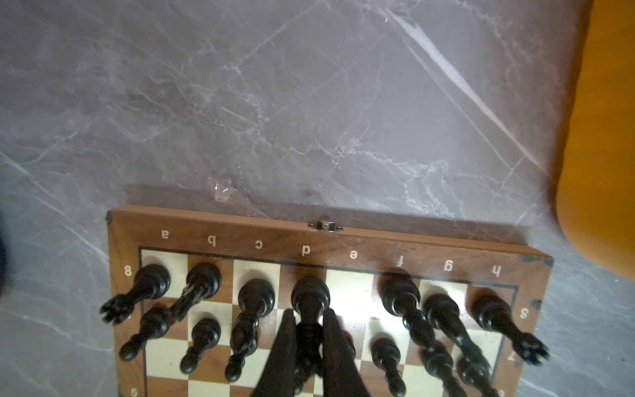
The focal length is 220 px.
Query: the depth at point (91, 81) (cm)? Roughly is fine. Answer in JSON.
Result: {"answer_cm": 12}
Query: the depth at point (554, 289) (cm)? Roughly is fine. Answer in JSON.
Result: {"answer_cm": 14}
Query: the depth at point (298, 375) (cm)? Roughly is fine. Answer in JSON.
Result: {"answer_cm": 8}
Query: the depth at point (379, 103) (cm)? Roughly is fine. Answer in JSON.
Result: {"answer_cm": 12}
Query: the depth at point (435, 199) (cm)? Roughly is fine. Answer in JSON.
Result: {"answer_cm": 13}
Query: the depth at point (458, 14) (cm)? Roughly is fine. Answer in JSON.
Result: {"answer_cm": 11}
